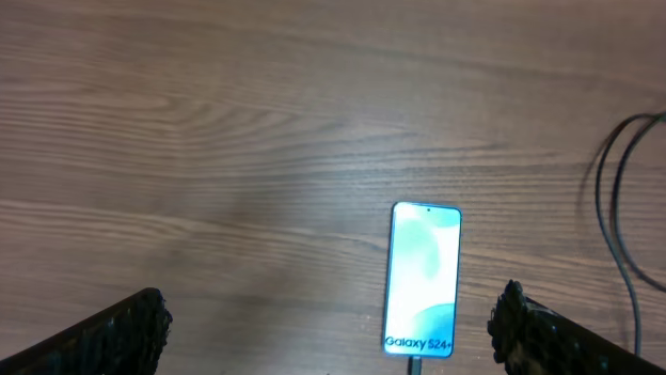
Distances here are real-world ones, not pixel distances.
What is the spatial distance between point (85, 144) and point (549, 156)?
0.506 m

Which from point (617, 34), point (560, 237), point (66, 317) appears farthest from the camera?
point (617, 34)

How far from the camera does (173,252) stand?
1.160 feet

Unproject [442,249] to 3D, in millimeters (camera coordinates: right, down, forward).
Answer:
(117, 66, 369)

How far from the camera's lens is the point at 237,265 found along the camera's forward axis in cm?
35.8

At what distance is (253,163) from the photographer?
1.206 ft

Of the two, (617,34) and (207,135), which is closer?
(207,135)

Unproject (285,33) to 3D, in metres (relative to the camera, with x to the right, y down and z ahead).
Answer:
(-0.053, -0.170, 0.383)

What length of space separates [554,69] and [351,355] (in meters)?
0.401

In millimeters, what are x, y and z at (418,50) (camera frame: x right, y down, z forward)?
(98, -156, 394)

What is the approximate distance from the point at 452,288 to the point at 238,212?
0.239 m

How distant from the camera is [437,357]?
0.360m

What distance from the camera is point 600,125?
0.406m

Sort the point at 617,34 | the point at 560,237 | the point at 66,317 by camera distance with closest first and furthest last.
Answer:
the point at 66,317 → the point at 560,237 → the point at 617,34

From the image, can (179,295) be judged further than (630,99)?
No

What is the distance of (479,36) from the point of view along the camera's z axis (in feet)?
1.318

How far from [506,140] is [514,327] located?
1.161 feet

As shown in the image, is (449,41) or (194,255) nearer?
(194,255)

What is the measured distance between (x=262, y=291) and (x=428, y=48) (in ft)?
1.066

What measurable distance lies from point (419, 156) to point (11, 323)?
0.442 m

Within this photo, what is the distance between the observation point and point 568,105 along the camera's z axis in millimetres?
405

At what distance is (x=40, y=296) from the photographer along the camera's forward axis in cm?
34.0

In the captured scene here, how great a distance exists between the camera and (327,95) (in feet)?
1.249
